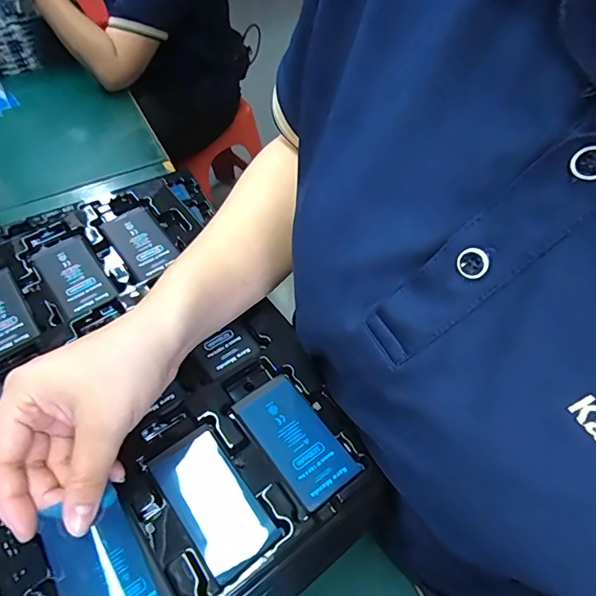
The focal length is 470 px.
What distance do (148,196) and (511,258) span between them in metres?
0.346

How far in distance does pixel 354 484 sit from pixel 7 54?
1.143m

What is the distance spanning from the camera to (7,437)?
0.786ft

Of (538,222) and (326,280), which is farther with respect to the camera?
(326,280)

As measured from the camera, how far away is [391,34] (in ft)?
0.668

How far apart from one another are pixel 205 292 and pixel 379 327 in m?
0.130

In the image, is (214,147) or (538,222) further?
(214,147)

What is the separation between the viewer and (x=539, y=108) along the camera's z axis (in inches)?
6.27

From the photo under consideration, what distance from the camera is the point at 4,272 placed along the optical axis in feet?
1.259

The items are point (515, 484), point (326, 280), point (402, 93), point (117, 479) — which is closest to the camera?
point (515, 484)

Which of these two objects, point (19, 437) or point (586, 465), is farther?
point (19, 437)

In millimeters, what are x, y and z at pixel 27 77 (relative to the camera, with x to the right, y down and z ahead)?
(-590, -480, 1023)

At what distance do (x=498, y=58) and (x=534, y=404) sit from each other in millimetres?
127

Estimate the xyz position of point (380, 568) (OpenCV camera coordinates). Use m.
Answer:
(0.081, 0.264, 0.458)

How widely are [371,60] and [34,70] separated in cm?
108.7

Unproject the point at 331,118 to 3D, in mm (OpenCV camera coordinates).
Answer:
(17, -93, 244)

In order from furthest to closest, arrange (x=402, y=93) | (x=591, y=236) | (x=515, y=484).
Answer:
(x=402, y=93), (x=515, y=484), (x=591, y=236)

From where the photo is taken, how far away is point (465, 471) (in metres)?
0.194

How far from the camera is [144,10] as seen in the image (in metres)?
0.925

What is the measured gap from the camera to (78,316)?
14.09 inches

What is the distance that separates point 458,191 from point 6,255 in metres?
0.370

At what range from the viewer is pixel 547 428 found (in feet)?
0.559

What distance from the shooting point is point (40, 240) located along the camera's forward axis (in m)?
0.410
